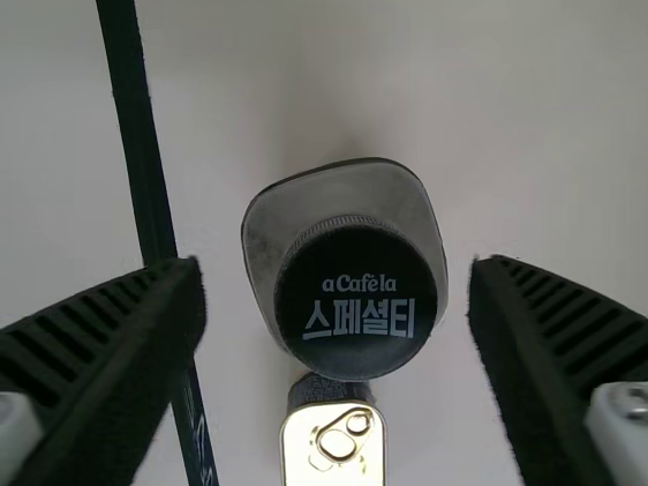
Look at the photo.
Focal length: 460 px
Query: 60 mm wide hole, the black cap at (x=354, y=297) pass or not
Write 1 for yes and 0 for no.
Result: 1
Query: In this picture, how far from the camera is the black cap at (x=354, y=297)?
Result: 107 mm
